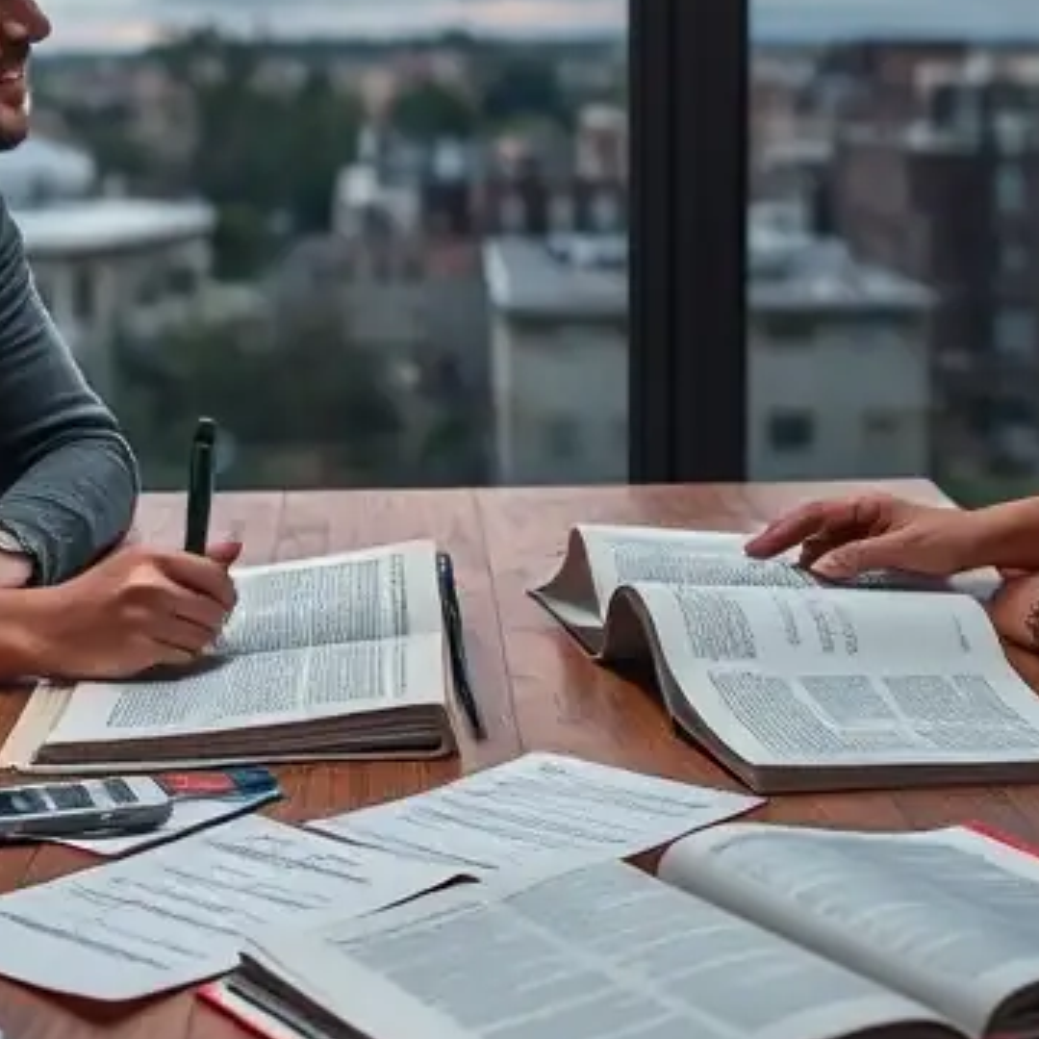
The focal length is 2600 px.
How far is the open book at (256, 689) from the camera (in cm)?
156.8
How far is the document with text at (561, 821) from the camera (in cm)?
134.8
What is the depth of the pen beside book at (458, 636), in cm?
178.2
